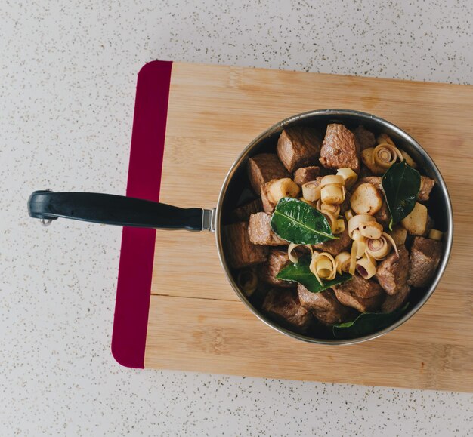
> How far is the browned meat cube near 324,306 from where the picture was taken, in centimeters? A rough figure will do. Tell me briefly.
Estimated at 62 centimetres.
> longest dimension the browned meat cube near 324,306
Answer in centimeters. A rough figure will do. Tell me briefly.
5 centimetres.
